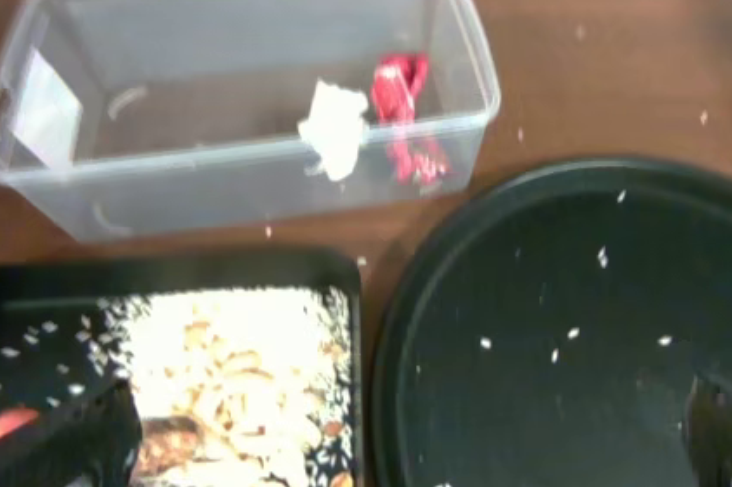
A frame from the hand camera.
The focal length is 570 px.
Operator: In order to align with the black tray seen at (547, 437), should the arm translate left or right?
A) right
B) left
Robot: A) right
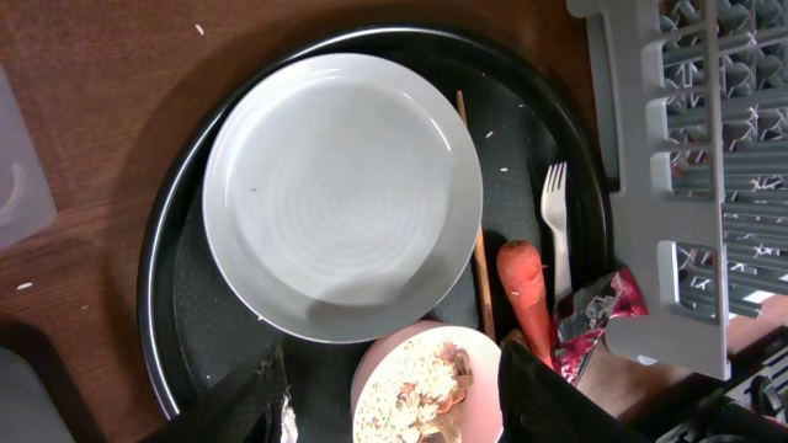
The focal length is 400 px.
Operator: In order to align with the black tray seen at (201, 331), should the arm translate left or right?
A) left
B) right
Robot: A) left
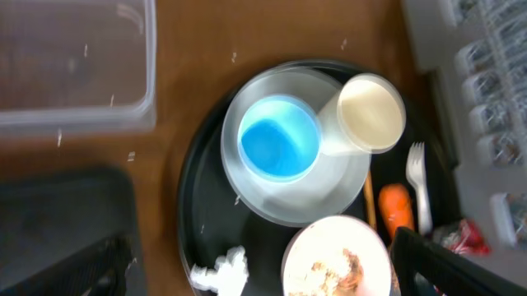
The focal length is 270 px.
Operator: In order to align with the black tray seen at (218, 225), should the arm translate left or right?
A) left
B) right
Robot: A) left
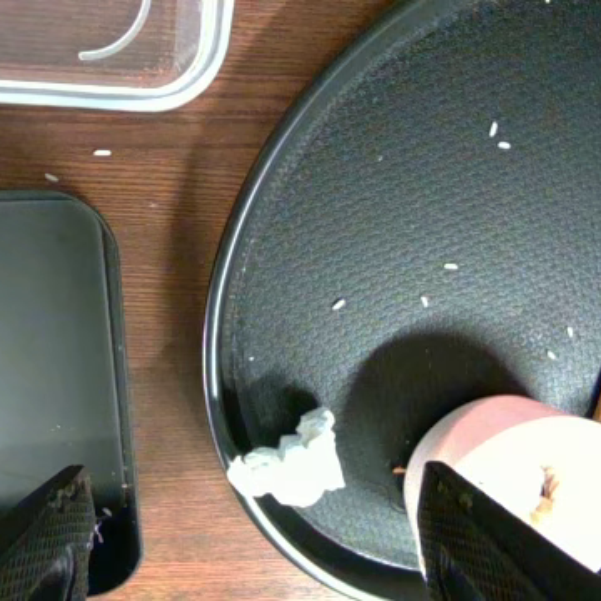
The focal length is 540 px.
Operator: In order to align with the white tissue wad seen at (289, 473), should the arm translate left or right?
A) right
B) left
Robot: A) right
